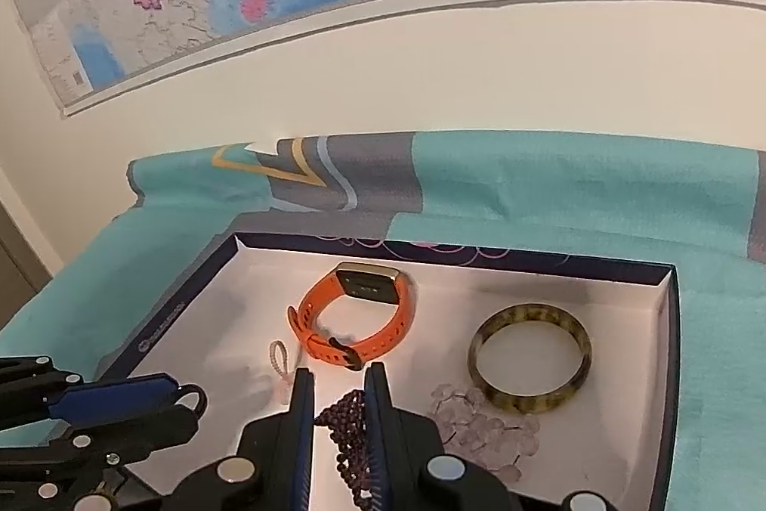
Could you estimate how far the orange watch is from the camera?
around 27.3 centimeters
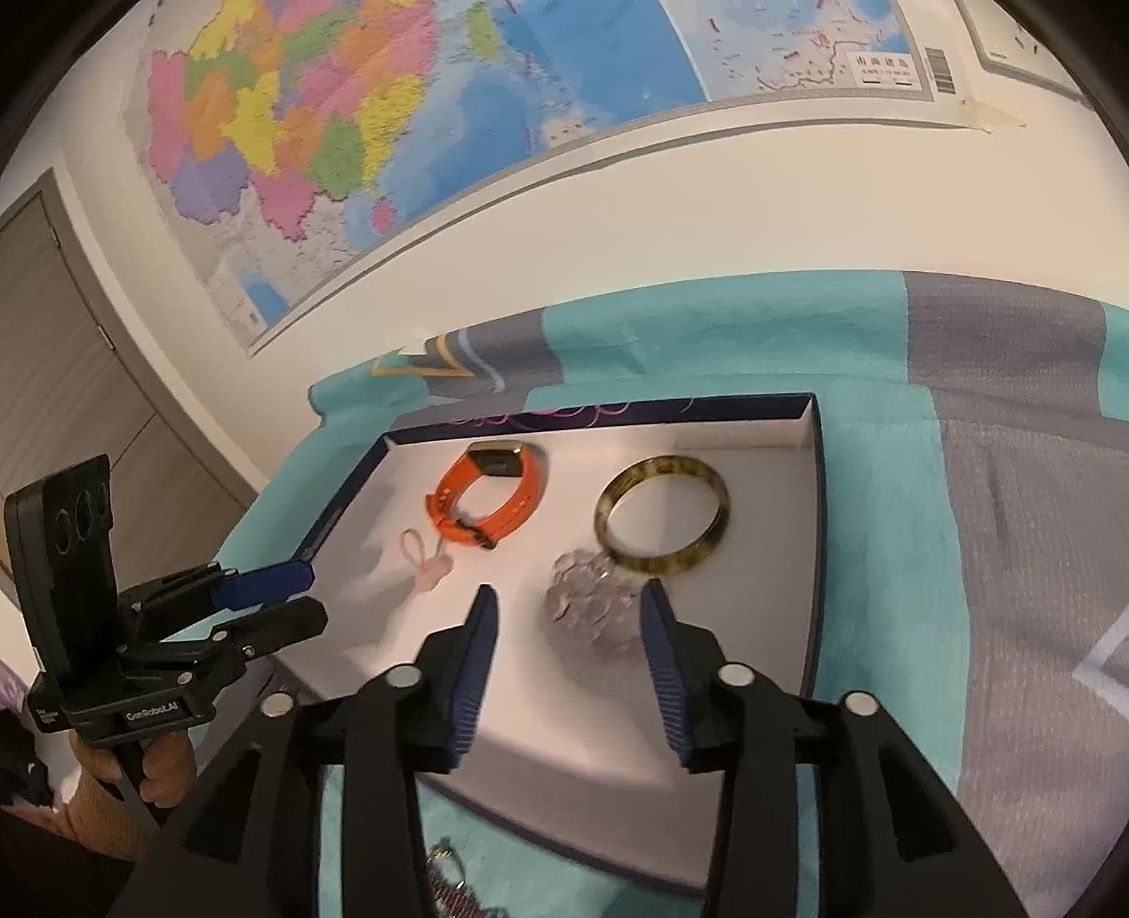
Could you estimate how far the orange watch is from the camera?
around 25.0 centimeters
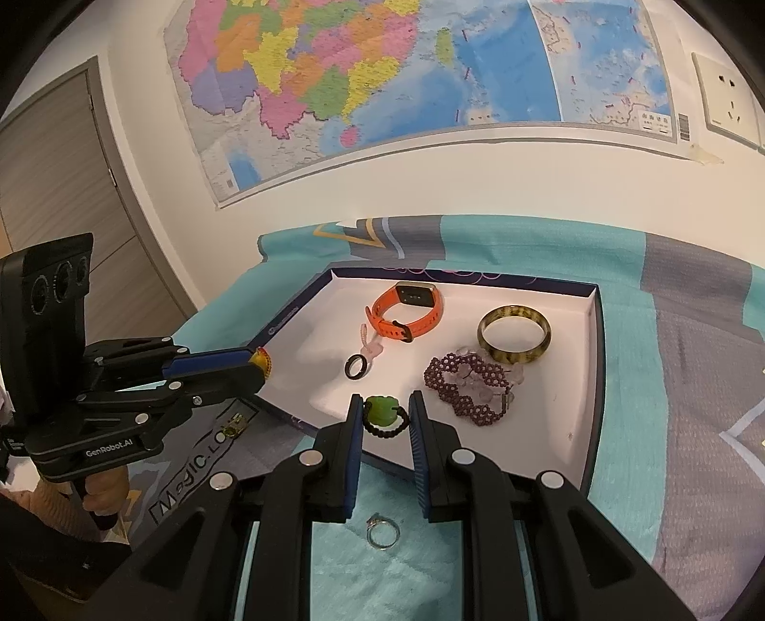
Could you estimate how far the orange watch is from the camera?
around 28.5 centimeters
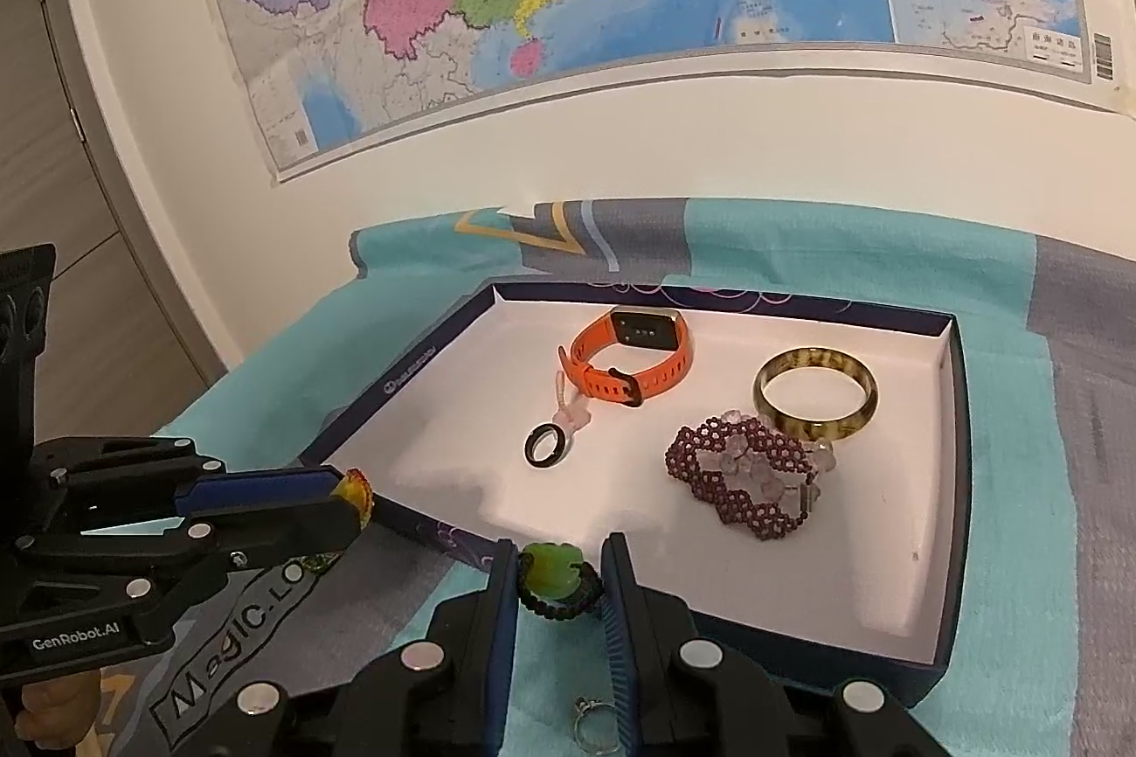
Could you estimate how far the orange watch is from the camera?
around 29.5 centimeters
